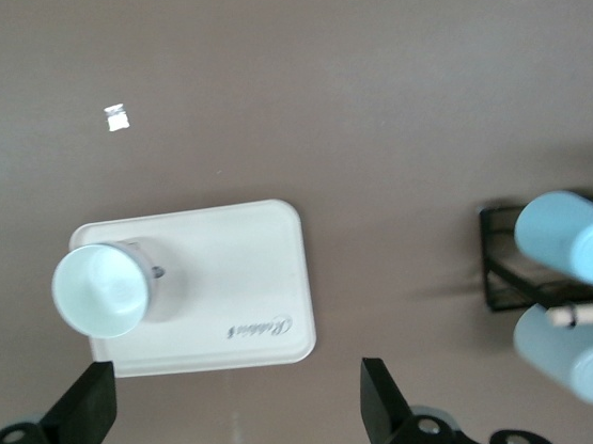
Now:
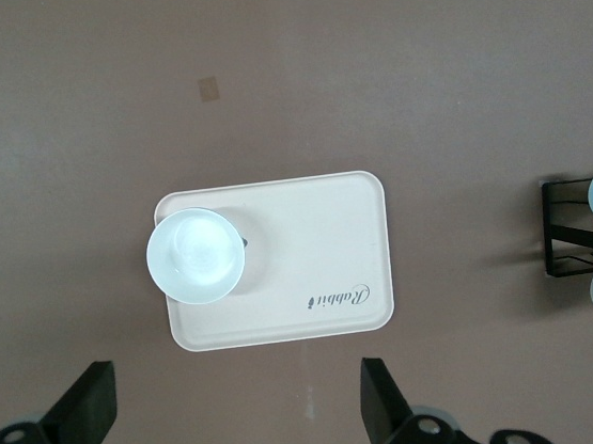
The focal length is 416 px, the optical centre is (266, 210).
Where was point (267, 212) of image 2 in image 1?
[182, 242]
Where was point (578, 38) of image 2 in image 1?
[522, 45]
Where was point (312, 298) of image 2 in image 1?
[232, 327]
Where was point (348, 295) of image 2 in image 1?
[269, 325]
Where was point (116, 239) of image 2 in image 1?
[40, 267]
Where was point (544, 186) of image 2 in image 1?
[482, 213]
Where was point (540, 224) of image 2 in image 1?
[479, 254]
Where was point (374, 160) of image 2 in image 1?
[291, 186]
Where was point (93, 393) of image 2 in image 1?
on the gripper
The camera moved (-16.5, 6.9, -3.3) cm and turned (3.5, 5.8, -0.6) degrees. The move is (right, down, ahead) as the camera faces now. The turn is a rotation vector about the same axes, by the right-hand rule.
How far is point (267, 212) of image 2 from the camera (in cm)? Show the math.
Match in image 1: (182, 242)
Lens distortion: small
Without the rotation = (182, 242) rotated by (-3.5, -5.8, 0.6) degrees = (136, 268)
Shift in x = 136 − 267 = -131 px
Pixels from centre = 136 − 266 = -130 px
Depth = (focal length × move right − pixels from centre × move ahead) ÷ shift = (416 × (-16.5) − (-130) × (-3.3)) ÷ (-131) = (-6864 − 429) ÷ (-131) = -7293 ÷ (-131) = 55.7 cm
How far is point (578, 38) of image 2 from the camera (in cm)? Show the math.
Match in image 1: (522, 45)
Lens distortion: small
Without the rotation = (522, 45) rotated by (-3.5, -5.8, 0.6) degrees = (464, 84)
Shift in x = 464 − 578 = -114 px
Pixels from centre = 464 − 266 = 198 px
Depth = (focal length × move right − pixels from centre × move ahead) ÷ shift = (416 × (-16.5) − 198 × (-3.3)) ÷ (-114) = (-6864 − (-653.4)) ÷ (-114) = -6210.6 ÷ (-114) = 54.5 cm
